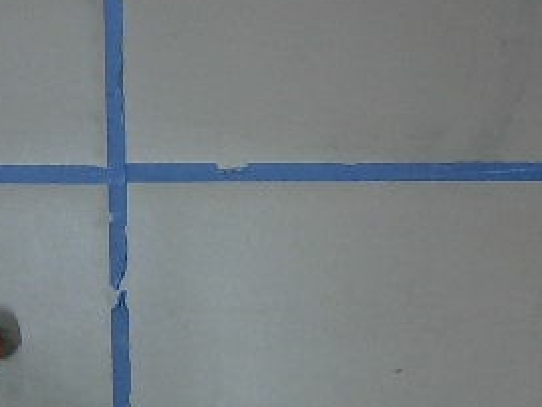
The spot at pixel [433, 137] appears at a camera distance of 0.48 metres.
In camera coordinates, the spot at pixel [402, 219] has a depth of 0.49 metres.
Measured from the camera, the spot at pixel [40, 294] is 0.52 metres away.
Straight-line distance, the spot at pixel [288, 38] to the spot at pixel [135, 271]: 0.15 metres.
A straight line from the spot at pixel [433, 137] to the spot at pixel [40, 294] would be 0.23 metres long.
